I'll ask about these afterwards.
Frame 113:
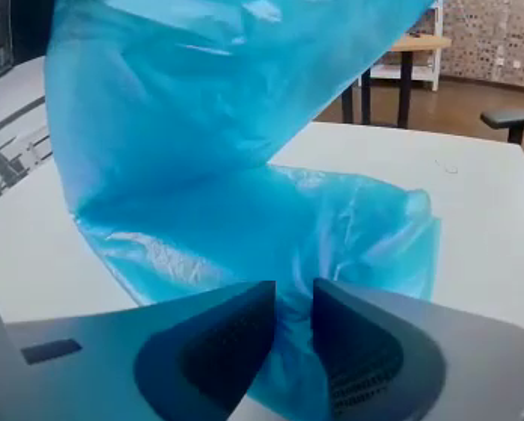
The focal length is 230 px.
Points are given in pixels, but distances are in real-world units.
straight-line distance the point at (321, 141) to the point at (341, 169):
0.056 m
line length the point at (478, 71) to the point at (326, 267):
3.730 m
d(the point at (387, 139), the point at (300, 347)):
0.196 m
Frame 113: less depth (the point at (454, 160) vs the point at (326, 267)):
The point at (326, 267)
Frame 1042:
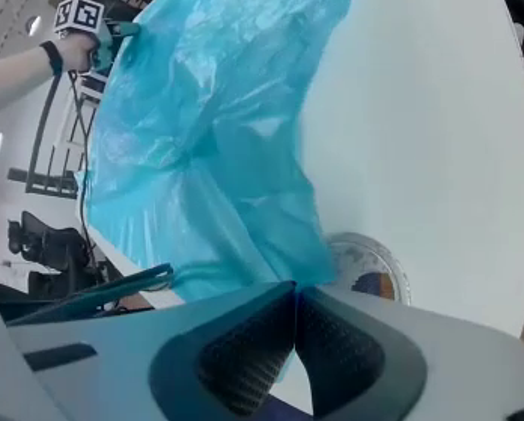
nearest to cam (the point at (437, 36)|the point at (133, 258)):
The point at (437, 36)
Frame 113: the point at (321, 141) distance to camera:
0.227 m
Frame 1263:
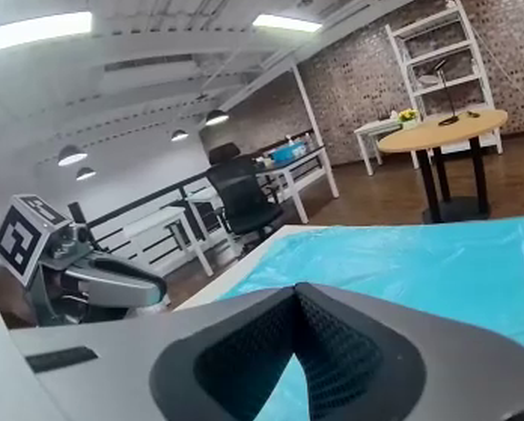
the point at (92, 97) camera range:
3.334 m
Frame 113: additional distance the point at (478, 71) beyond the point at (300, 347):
1.700 m
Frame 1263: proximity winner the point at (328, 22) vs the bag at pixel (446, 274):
The bag at pixel (446, 274)
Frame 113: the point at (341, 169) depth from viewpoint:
0.187 m
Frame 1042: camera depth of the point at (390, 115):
0.107 m
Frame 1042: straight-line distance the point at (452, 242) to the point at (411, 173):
0.042 m
